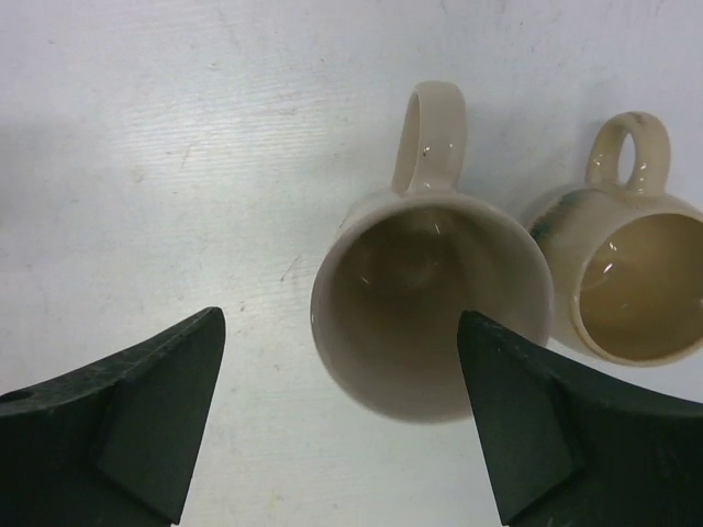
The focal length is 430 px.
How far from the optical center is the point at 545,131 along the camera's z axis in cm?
28.0

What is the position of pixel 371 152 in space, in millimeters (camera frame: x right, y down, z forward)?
(15, -72, 282)

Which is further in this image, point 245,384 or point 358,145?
point 245,384

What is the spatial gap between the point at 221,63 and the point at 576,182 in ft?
0.799

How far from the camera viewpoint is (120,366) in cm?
9.1

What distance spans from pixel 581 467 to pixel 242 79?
0.269m

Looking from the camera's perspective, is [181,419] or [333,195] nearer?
[181,419]

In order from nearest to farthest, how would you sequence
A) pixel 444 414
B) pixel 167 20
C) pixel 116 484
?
pixel 116 484 → pixel 444 414 → pixel 167 20

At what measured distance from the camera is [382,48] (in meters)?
0.266

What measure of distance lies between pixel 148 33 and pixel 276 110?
0.089 meters

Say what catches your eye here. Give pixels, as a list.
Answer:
- upright cream mug [428, 318]

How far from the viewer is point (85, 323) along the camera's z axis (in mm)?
307

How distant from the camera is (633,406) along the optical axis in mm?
64

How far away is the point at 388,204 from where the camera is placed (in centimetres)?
15.8

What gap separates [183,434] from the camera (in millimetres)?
111

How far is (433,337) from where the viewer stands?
220 mm

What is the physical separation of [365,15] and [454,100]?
132 mm

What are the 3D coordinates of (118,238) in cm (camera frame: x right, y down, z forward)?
(-15.7, -1.6, 29.3)
